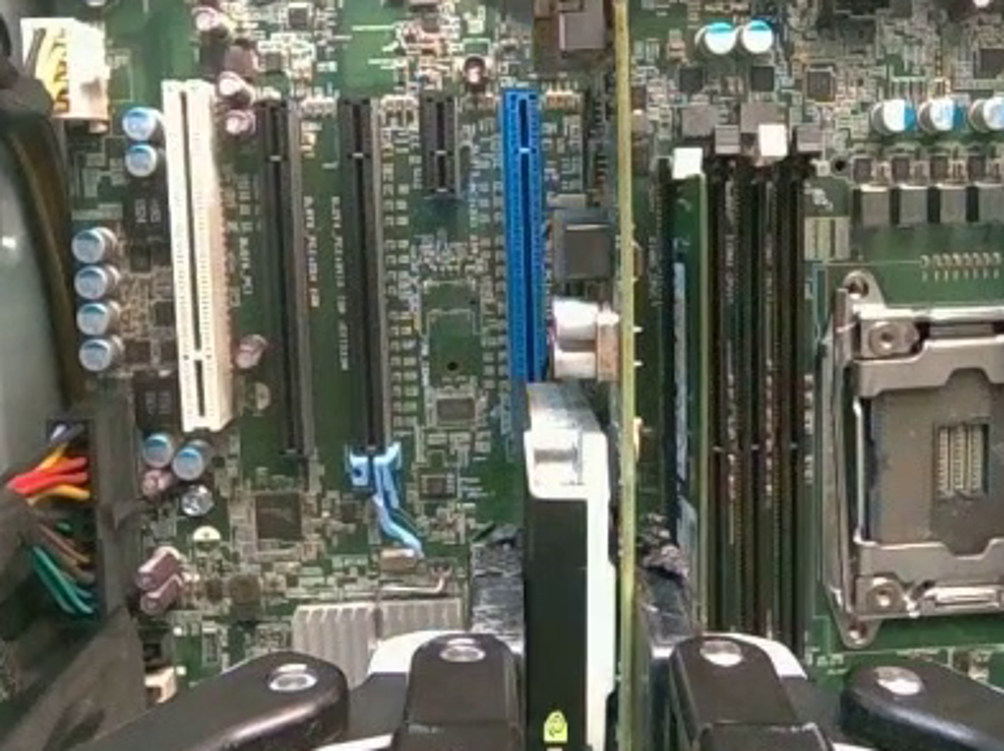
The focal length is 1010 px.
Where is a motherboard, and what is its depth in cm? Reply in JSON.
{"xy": [938, 131], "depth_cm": 25.5}
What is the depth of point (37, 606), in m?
0.220
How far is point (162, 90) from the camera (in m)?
0.254
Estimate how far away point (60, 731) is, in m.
0.198
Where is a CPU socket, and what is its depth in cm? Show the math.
Position in the image: (961, 412)
Endpoints: (956, 308), (960, 615)
Size in the image = sqrt((960 - 956)**2 + (615 - 308)**2) = 307 px
Physical size ~ 8.4 cm
Distance = focal length * physical size / size in the image = 1010 * 8.4 / 307 = 27.6 cm
